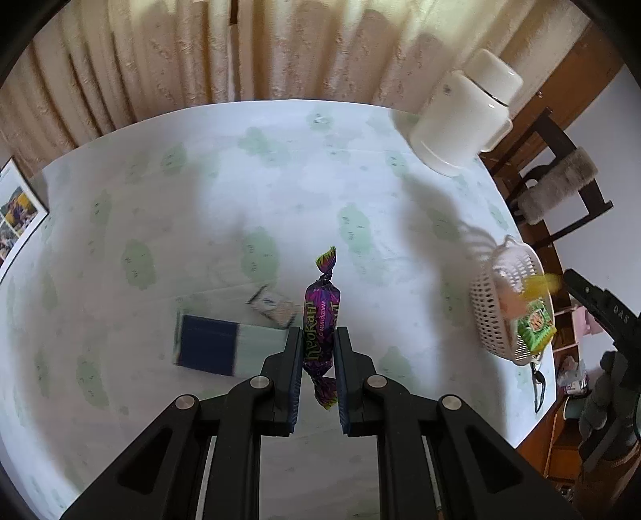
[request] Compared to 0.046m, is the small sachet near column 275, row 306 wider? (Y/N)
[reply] N
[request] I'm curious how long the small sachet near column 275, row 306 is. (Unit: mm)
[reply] 48
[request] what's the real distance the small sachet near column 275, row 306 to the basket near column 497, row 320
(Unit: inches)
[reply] 10.2
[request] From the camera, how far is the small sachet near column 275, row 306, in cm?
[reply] 24.1
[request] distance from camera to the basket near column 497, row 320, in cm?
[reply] 23.7
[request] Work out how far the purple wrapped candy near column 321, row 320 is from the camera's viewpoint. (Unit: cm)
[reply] 11.7
